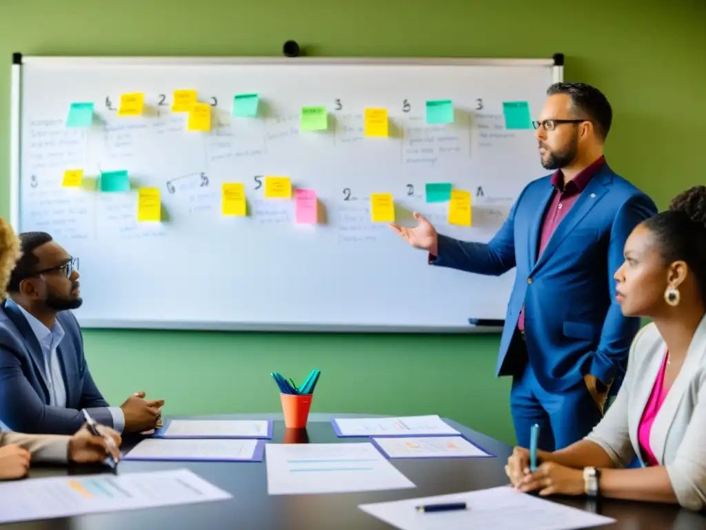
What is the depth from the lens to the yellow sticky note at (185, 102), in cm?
282.2
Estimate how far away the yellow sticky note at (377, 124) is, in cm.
279.1
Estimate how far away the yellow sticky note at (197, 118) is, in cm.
280.7
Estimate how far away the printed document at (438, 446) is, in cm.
144.1
